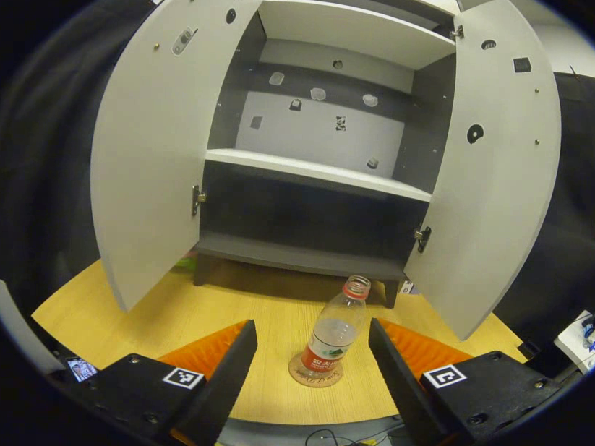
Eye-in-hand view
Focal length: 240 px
How far from the camera would you say the surface at (173, 212) is? Roughly is fine. approx. 12 in
What's the distance to the round coaster at (316, 376) from the camera position? Roughly is fine. approx. 11 in
From this vantage point, how far off is the cabinet at (322, 136)? Roughly is fine. approx. 25 in
How far from the camera would you say the bottle at (333, 334) is? Roughly is fine. approx. 9 in
Check the photo: how much farther is the surface at (273, 87) than the wooden bench at (255, 310)? Roughly is fine. approx. 6 in
From this vantage point, how far off is the surface at (244, 53)? Roughly is fine. approx. 15 in
